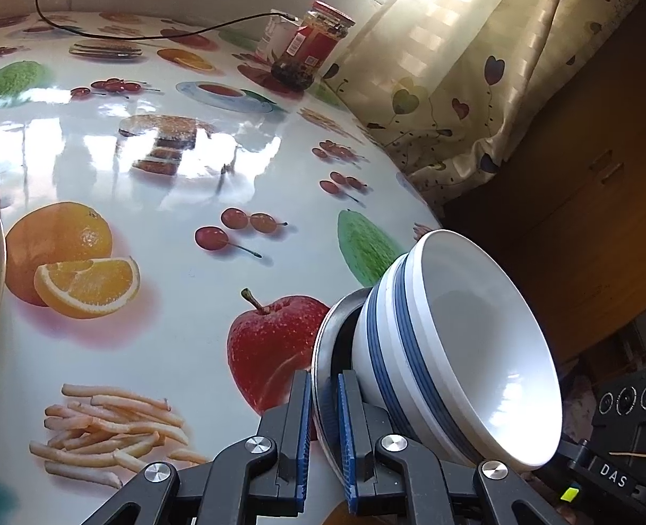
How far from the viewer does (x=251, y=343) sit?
6.23 inches

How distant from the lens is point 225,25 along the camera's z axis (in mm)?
479

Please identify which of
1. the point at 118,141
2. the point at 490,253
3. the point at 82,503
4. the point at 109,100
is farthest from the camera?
the point at 490,253

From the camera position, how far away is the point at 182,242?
0.561ft

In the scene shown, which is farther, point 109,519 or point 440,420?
point 440,420

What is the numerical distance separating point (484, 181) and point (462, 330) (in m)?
0.585

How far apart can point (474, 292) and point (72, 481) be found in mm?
203

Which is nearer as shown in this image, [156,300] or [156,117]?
[156,300]

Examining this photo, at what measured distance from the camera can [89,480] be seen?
7.8 cm

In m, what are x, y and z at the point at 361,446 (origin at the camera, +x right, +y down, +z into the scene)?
(0.010, 0.046, 0.073)

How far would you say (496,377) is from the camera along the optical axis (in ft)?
0.489

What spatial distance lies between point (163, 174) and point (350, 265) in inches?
5.81

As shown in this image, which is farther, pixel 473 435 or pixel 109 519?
pixel 473 435

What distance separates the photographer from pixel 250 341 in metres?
0.158

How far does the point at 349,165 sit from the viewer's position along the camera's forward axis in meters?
0.346

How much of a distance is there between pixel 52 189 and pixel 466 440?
229 mm

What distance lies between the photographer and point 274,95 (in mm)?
371

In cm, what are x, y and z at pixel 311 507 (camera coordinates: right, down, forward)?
(-0.5, 11.1, 11.8)

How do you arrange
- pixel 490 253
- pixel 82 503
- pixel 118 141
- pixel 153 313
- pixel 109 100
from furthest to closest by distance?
pixel 490 253
pixel 109 100
pixel 118 141
pixel 153 313
pixel 82 503

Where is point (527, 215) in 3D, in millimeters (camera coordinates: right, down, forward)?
(625, -161, 856)

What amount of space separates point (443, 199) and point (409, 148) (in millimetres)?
126

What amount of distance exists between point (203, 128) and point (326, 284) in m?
0.168

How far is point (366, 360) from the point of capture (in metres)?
0.108
